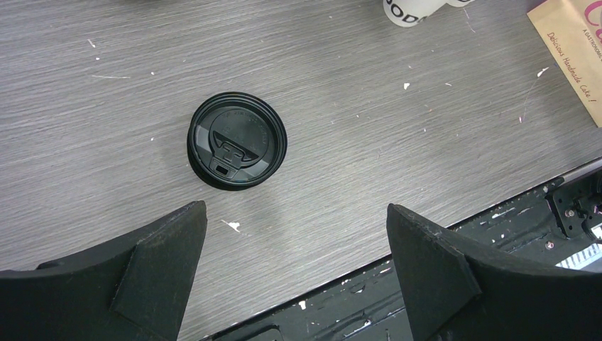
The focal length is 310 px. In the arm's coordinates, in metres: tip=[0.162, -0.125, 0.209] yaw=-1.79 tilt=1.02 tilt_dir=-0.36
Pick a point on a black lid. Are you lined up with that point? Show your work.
Black lid: pixel (237, 134)
Where the gripper would land, going straight down: (258, 210)
Gap right in the picture ≈ -0.026 m
Gap up in the picture ≈ 0.073 m
Picture right, in the arm's axes = (cos(yaw), sin(yaw)) = (cos(-1.79), sin(-1.79)) = (-0.217, -0.976)
Picture up, in the arm's axes = (-sin(yaw), cos(yaw)) = (0.976, -0.217)
Move = gap right · picture right + gap up · picture up = -0.026 · (-0.217, -0.976) + 0.073 · (0.976, -0.217) = (0.077, 0.010) m
New position = tip + move = (0.162, -0.125) + (0.077, 0.010) = (0.239, -0.115) m
Distance to move = √(0.077² + 0.010²) = 0.078 m
Lined up (within 0.02 m)? 0.078 ≥ 0.02, so no
